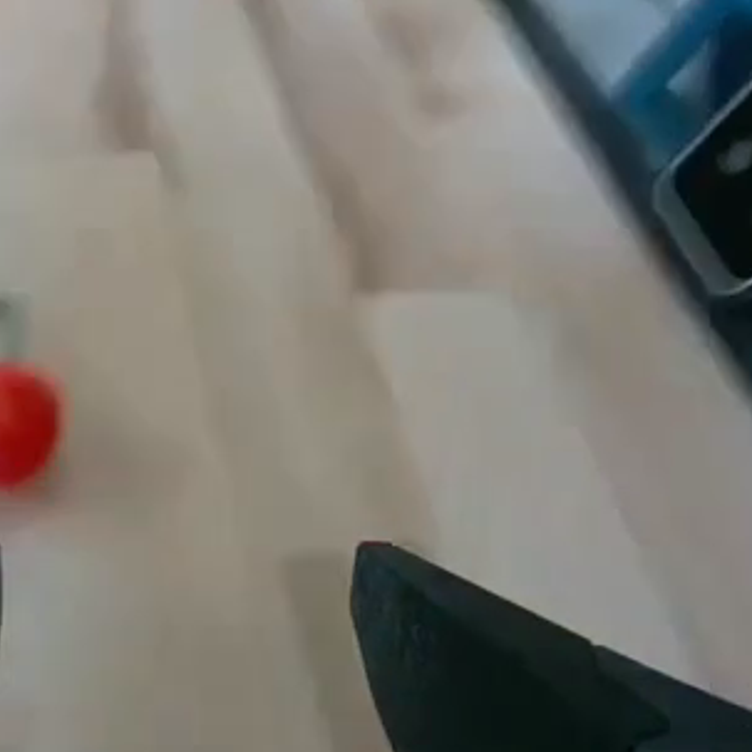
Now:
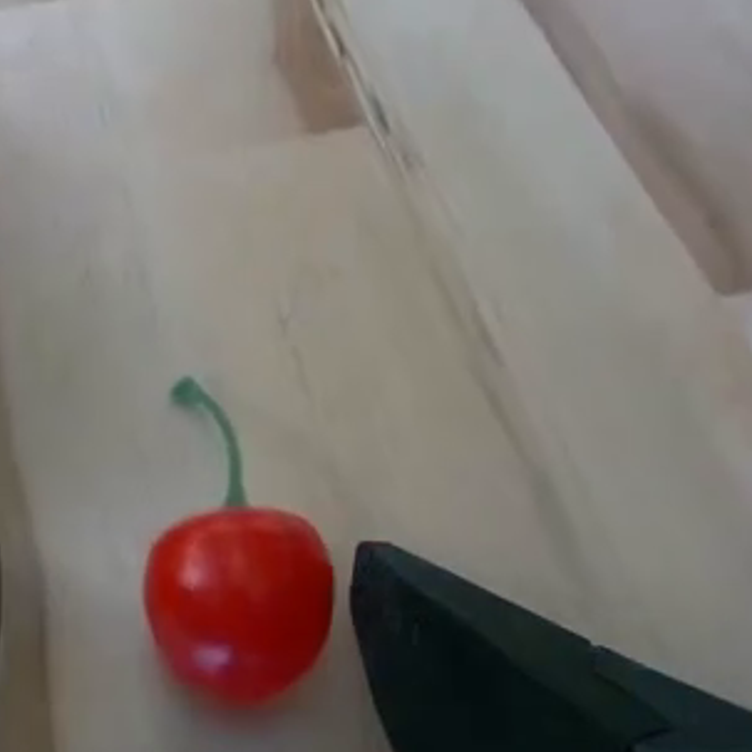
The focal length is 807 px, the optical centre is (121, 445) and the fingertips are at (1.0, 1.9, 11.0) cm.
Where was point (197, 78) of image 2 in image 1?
[40, 101]
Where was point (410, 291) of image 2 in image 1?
[157, 265]
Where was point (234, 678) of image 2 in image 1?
out of view
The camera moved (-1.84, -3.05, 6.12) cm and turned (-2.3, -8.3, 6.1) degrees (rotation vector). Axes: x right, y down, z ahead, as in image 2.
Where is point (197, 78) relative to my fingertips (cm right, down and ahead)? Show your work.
Same point in image 1: (40, 101)
Lens distortion: small
Corrected for the turn = (40, 101) rotated by (2.3, 8.3, -6.1) degrees = (118, 69)
Parallax in x = 118 - 197 = -79 px
Pixels from centre = 118 - 121 = -3 px
Depth = (focal length * move right - pixels from centre * move ahead) / parallax = (807 * (-1.84) - (-3) * 6.12) / (-79) = (-1484.88 - (-18.36)) / (-79) = -1466.52 / (-79) = 18.6 cm
Right of the camera = (x - centre x) * depth / focal length = (197 - 121) * 18.6 / 807 = 1.8 cm
Down from the camera = (y - centre y) * depth / focal length = (78 - 445) * 18.6 / 807 = -8.5 cm
From the fingertips = (right, down, depth) - fingertips = (1.8, -8.5, 18.6) - (1.0, 1.9, 11.0) = (0.8, -10.4, 7.6) cm
Between the fingers? no
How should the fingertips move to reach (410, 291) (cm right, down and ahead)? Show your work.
Same point in image 1: (157, 265)
Lens distortion: small
Corrected for the turn = (157, 265) rotated by (2.3, 8.3, -6.1) degrees = (255, 218)
Parallax in x = 255 - 410 = -155 px
Pixels from centre = 255 - 121 = 134 px
Depth = (focal length * move right - pixels from centre * move ahead) / parallax = (807 * (-1.84) - 134 * 6.12) / (-155) = (-1484.88 - 820.08) / (-155) = -2304.96 / (-155) = 14.9 cm
Right of the camera = (x - centre x) * depth / focal length = (410 - 121) * 14.9 / 807 = 5.3 cm
Down from the camera = (y - centre y) * depth / focal length = (291 - 445) * 14.9 / 807 = -2.8 cm
From the fingertips = (right, down, depth) - fingertips = (5.3, -2.8, 14.9) - (1.0, 1.9, 11.0) = (4.3, -4.7, 3.9) cm
Between the fingers? no
